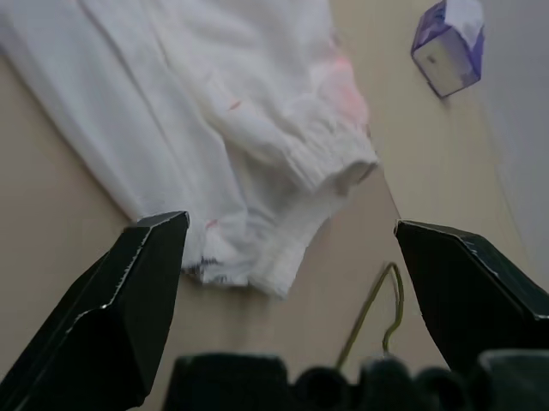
the spot at (484,295) observed depth	6 centimeters
the spot at (430,259) observed depth	8 centimeters
the spot at (441,344) observed depth	8 centimeters
